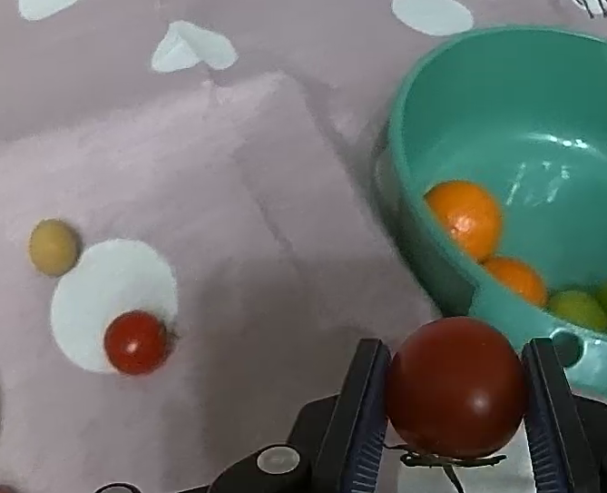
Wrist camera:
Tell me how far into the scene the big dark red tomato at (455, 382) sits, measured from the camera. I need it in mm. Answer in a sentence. That's 102mm.
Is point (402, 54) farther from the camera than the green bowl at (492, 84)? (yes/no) yes
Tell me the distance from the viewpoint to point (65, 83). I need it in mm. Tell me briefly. 351mm.
